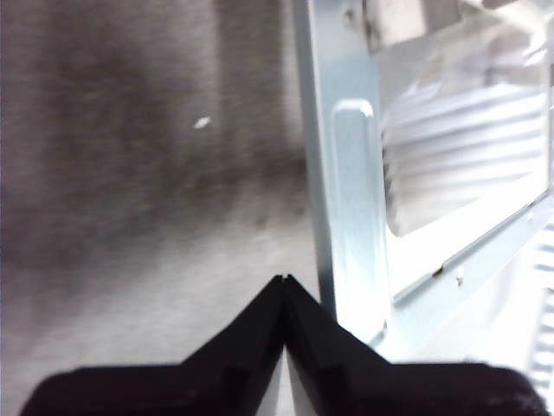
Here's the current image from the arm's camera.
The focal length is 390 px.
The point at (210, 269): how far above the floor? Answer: The point at (210, 269) is 0.0 centimetres above the floor.
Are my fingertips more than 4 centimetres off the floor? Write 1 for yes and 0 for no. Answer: 1
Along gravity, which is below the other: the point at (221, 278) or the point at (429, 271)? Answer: Of the point at (221, 278) and the point at (429, 271), the point at (221, 278) is lower.
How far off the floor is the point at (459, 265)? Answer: Relative to the floor, the height of the point at (459, 265) is 6.7 centimetres.
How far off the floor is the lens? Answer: The camera is 12.5 centimetres above the floor.
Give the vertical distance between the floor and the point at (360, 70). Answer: Measured up from the floor, the point at (360, 70) is at 5.2 centimetres.
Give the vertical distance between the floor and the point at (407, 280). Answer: The point at (407, 280) is 5.9 centimetres above the floor.
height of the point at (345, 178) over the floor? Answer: Measured up from the floor, the point at (345, 178) is at 5.8 centimetres.
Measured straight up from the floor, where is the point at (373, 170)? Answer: The point at (373, 170) is 5.9 centimetres above the floor.
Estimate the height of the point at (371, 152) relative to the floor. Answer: Relative to the floor, the height of the point at (371, 152) is 5.8 centimetres.
